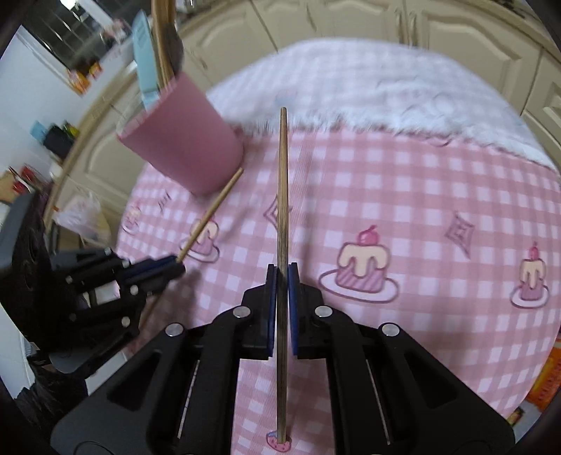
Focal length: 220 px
<question>Estimate the true distance between the surface at 188,278 and the tabletop near 403,196.</question>
<answer>I get 19.9cm.</answer>
<question>Estimate the true distance between the surface at 289,110 and the surface at 134,72.</question>
<answer>I get 96.8cm.</answer>
<question>Estimate the true distance between the surface at 251,376 and the surface at 153,160.</question>
<answer>I get 19.5cm.</answer>
<question>Estimate the true distance between the surface at 96,213 and the surface at 150,170.</question>
<answer>I get 94.7cm.</answer>
<question>Is it the tabletop near 403,196 or the surface at 289,110 that's farther from the camera?</question>
<answer>the surface at 289,110</answer>
<question>Depth estimate for the surface at 96,213, please.</question>
<answer>That's 83.1cm.</answer>
<question>Work out how far the surface at 251,376 is from the camera's viewpoint.</question>
<answer>It's roughly 13.2cm from the lens.</answer>
